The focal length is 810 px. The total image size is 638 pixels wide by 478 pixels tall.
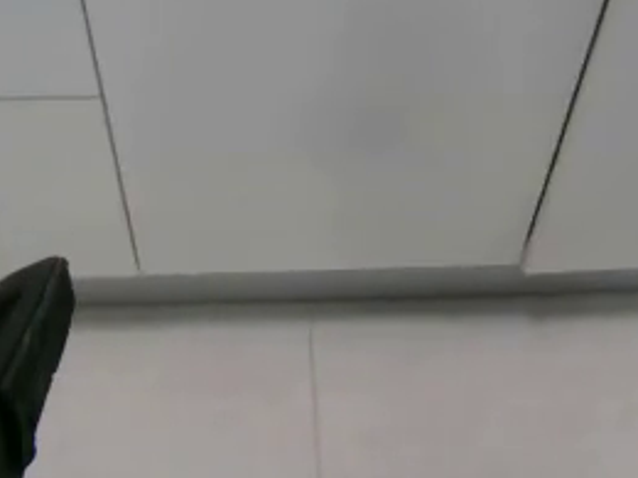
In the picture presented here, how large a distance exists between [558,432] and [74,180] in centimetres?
52.1

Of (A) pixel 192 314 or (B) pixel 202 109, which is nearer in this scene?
(B) pixel 202 109

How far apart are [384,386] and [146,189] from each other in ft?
1.03

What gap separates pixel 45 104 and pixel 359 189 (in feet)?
0.89

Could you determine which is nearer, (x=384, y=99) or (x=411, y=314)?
(x=384, y=99)

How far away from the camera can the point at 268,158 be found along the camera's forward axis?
0.69 meters

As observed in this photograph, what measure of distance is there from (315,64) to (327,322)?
336mm

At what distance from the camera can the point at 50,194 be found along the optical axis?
70.5cm

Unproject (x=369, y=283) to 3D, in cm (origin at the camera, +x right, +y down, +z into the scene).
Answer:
(5.5, 5.1, 88.9)

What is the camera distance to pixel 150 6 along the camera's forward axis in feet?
1.92

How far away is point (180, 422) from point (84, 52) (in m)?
0.36

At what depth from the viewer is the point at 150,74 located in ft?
2.05

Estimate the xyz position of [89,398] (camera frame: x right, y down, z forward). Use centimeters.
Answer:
(-23.2, 16.2, 79.6)

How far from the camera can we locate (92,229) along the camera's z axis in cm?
73.6

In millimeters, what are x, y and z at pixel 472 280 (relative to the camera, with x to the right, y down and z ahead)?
(171, 49, 900)

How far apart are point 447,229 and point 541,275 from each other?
0.19 m

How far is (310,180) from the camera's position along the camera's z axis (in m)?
0.71

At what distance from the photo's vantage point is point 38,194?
0.70 meters

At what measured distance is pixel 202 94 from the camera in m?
0.64

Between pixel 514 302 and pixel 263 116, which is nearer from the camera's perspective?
pixel 263 116

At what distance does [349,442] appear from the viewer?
774 mm
